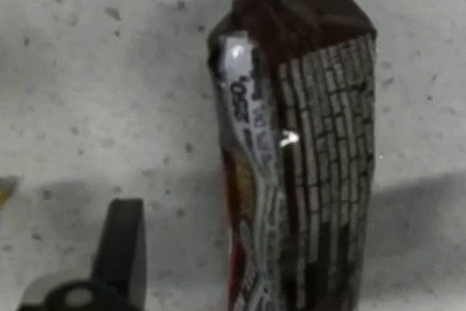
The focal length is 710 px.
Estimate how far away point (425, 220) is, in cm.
18.5
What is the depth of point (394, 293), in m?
0.196
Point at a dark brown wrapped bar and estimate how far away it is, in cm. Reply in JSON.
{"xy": [299, 170], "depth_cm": 14.2}
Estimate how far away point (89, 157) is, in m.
0.175
